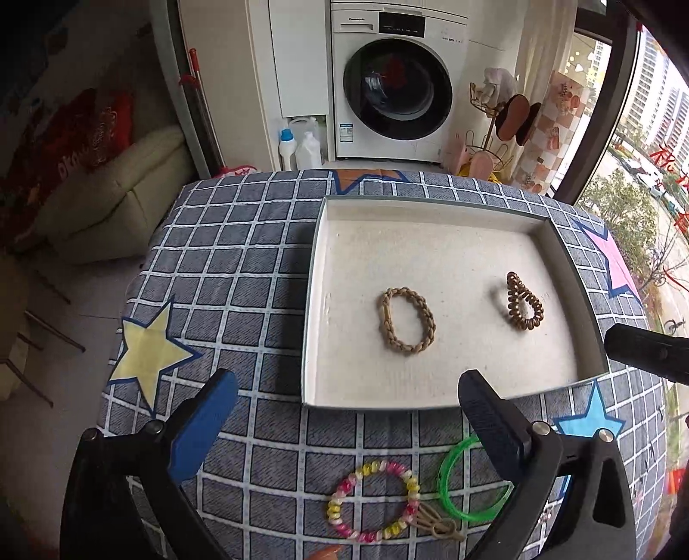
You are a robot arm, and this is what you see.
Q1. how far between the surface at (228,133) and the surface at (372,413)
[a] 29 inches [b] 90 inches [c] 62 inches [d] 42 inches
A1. d

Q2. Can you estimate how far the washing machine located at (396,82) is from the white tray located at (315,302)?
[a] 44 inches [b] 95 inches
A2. a

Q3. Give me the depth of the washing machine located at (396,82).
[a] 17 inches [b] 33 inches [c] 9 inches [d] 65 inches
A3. b

